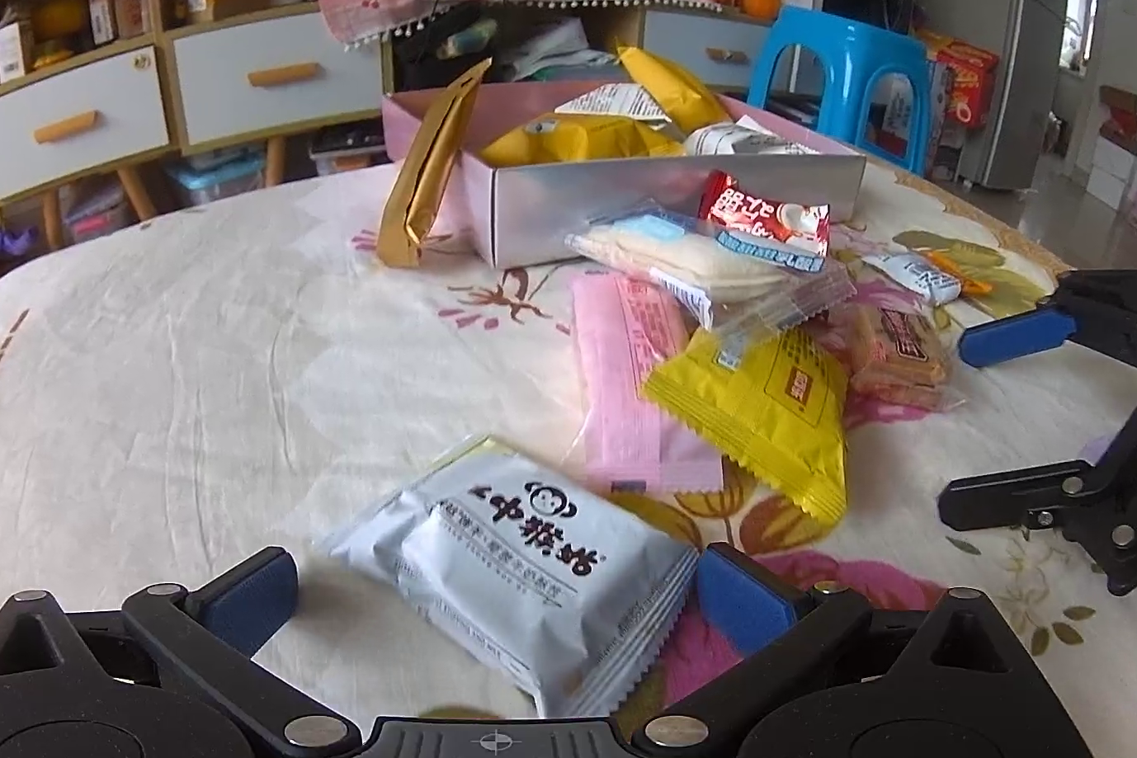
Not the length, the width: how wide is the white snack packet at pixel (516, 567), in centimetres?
4.9 centimetres

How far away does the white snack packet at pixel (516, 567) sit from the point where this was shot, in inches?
5.4 inches

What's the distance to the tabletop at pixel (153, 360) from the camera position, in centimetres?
22.4 centimetres

